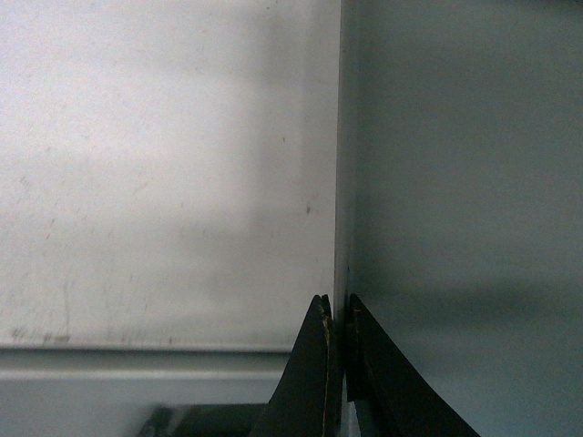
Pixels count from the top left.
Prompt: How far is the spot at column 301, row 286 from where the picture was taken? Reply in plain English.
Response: The camera's distance to the spot at column 301, row 286 comes out to 111 mm.

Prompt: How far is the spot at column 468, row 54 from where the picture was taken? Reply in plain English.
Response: The camera's distance to the spot at column 468, row 54 comes out to 119 mm.

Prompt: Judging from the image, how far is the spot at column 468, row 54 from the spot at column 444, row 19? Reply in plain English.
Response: As the crow flies, the spot at column 468, row 54 to the spot at column 444, row 19 is 14 mm.

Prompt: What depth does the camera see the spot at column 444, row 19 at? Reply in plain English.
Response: The distance between the lens and the spot at column 444, row 19 is 118 mm.

